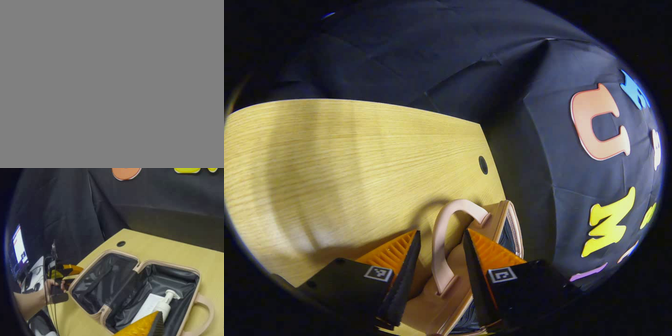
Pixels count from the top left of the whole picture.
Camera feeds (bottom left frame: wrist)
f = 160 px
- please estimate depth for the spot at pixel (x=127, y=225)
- It's roughly 80.3 cm from the lens.
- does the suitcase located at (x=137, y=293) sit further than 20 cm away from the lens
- Yes.
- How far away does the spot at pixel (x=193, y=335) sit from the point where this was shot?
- Approximately 32.3 cm.
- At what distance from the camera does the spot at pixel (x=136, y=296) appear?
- Close to 49.3 cm.
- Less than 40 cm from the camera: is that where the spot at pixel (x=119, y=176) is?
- No.
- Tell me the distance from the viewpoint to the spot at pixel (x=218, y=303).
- Looks like 39.1 cm.
